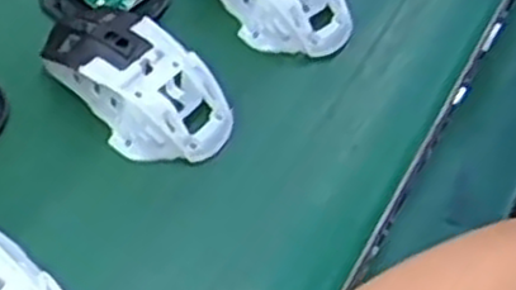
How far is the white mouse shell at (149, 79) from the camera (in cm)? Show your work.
Endpoints: (75, 18), (199, 163)
True span ≈ 10.6 cm
Span in the image = √((199 - 75)² + (163 - 18)²) = 191 px
Focal length ≈ 920 px
Depth = focal length · true span / span in the image = 920 · 10.6 / 191 = 51.1 cm
